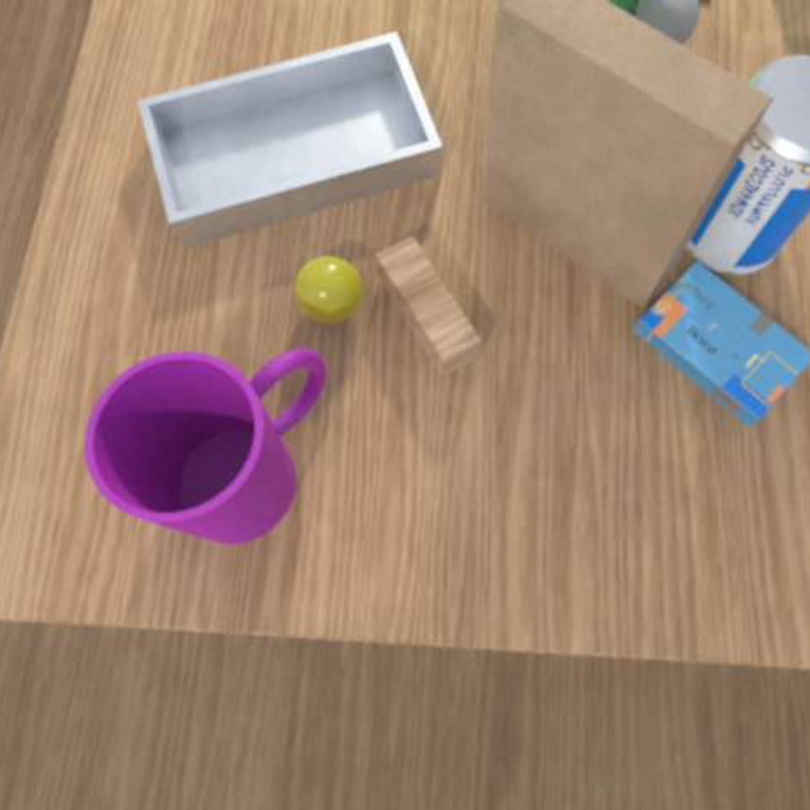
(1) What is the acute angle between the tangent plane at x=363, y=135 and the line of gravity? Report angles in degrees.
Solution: 90
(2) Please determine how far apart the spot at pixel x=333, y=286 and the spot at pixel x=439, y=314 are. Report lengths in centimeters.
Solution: 6
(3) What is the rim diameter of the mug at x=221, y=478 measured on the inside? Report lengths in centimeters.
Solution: 7
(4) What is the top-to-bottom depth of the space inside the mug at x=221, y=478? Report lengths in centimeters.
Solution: 10
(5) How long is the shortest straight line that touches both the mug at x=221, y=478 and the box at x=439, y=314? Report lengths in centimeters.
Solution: 6
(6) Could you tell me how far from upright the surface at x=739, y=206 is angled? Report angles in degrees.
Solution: 0
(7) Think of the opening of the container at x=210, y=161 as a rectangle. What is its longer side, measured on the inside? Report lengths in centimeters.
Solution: 16
